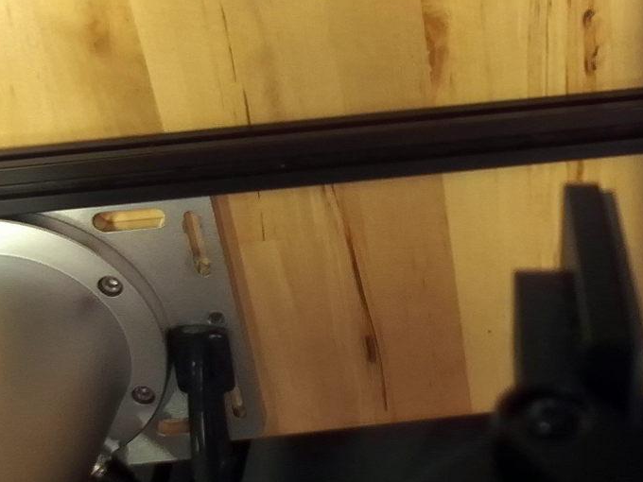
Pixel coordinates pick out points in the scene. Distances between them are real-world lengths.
The estimated distance from the spot at (391, 356) to the spot at (410, 77) is 0.13m.
The spot at (258, 336) sits 0.45m from the camera.
The real-world distance between the spot at (258, 336) and the spot at (632, 75) is approximately 0.19m.
The photo places the spot at (158, 449) at a depth of 0.47m.
From the spot at (158, 449) to the spot at (167, 111) it is 0.16m.
The photo places the spot at (632, 75) at a depth of 0.38m.
Between the spot at (410, 77) and the spot at (391, 356), the one that comes first in depth is the spot at (410, 77).
Looking through the camera, the spot at (321, 286) is about 0.43m away.
